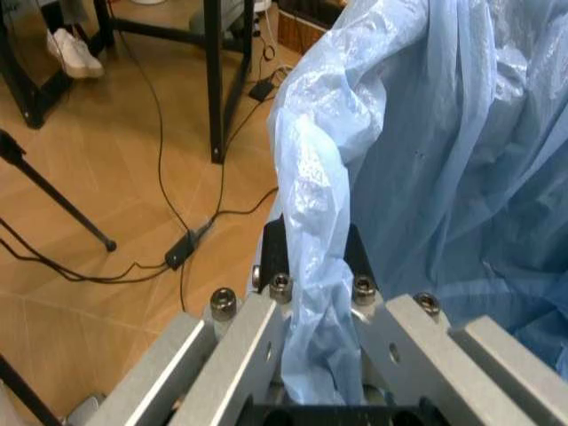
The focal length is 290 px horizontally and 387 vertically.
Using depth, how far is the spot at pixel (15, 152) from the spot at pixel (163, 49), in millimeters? Around 1434 mm, point to point.
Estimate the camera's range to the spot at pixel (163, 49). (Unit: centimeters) It's about 186.8 cm away.
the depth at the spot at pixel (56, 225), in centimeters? 107.5 cm, roughly.
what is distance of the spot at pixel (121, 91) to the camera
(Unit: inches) Close to 62.0 in.
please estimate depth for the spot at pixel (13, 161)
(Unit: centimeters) The camera is 64.7 cm from the spot at pixel (13, 161).
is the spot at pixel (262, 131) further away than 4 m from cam No.
